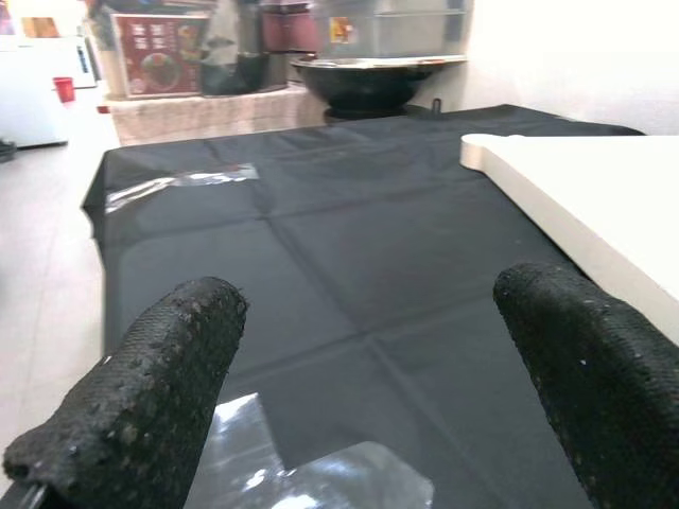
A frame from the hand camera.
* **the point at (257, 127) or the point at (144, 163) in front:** The point at (144, 163)
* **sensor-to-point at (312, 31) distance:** 1112 millimetres
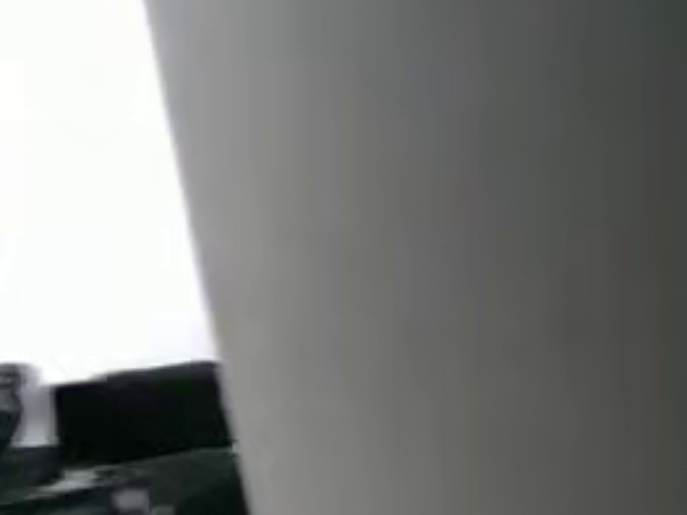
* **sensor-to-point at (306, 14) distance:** 46 millimetres
